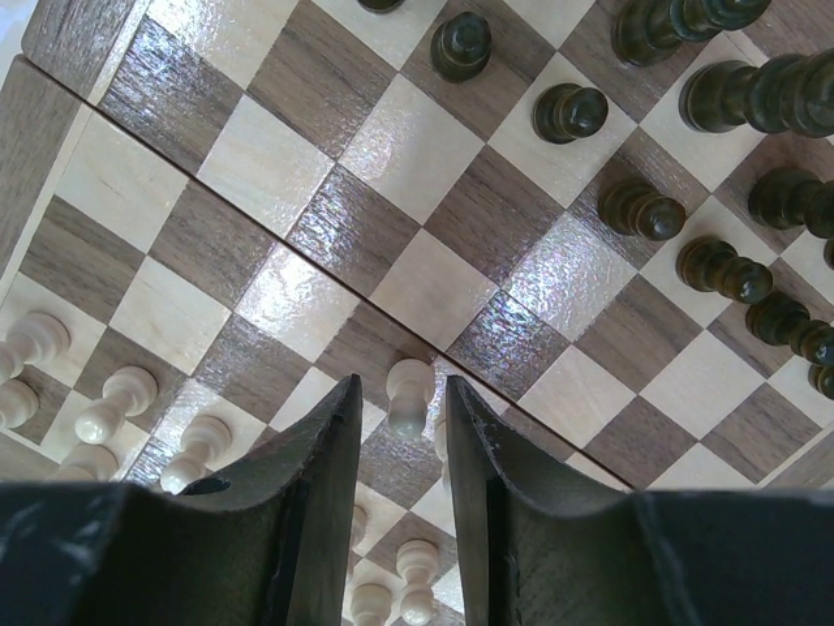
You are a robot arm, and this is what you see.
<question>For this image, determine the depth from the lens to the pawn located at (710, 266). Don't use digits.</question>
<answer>fourteen centimetres</answer>
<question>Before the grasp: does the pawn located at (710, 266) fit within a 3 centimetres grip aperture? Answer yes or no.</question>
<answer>yes</answer>
